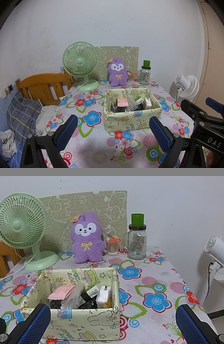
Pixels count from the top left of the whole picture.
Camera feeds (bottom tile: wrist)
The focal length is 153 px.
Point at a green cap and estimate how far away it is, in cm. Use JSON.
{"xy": [137, 219], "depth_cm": 57.5}
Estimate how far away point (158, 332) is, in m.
0.309
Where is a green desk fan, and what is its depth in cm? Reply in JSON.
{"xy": [23, 226], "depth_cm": 46.4}
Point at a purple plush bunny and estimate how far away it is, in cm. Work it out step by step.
Pixel: (87, 239)
Endpoints: (71, 239), (101, 236)
Apparent size = sqrt((101 - 71)**2 + (239 - 236)**2) = 30 px
True size ~ 12.7 cm
Depth = focal length * true size / apparent size = 153 * 12.7 / 30 = 64.8 cm
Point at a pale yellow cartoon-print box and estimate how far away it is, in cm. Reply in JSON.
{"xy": [89, 322], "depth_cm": 26.0}
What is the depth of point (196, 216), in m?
0.701
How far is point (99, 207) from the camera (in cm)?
67.1
